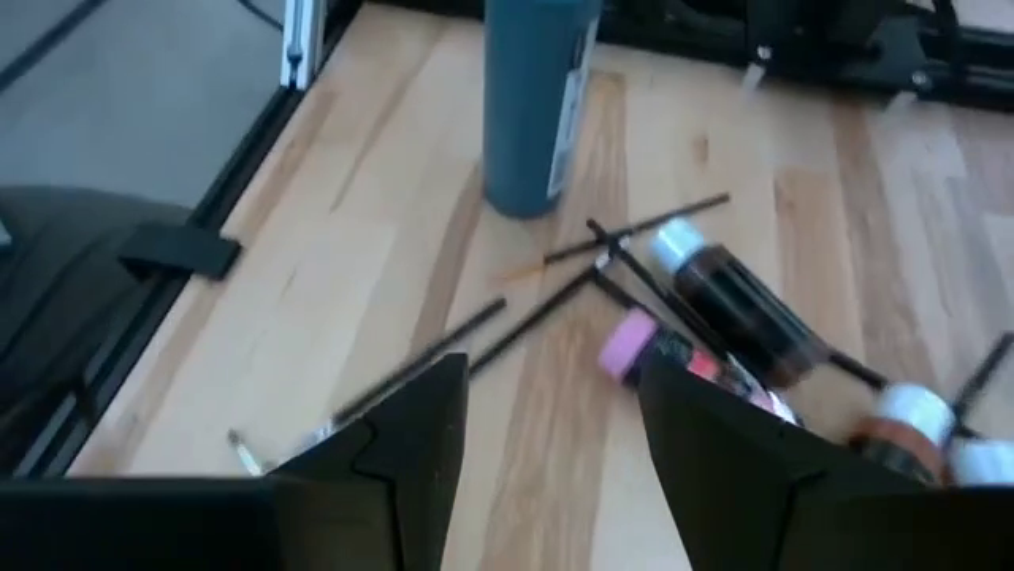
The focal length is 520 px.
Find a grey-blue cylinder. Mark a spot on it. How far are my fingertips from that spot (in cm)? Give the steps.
Where the fingertips would meet: pixel (556, 375), depth ~ 10.9 cm
Grey-blue cylinder: pixel (541, 30), depth ~ 20.5 cm
Ahead = object depth - fingertip depth = 20.5 - 10.9 = 9.6 cm
Right of the fingertips ~ 0.3 cm
Down from the fingertips ~ -12.1 cm
Straight-line distance = sqrt(ahead**2 + right**2 + down**2) = sqrt(9.6**2 + 0.3**2 + (-12.1)**2) = 15.4 cm
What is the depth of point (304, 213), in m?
0.303
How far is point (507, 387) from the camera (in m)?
0.254
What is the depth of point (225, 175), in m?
0.315
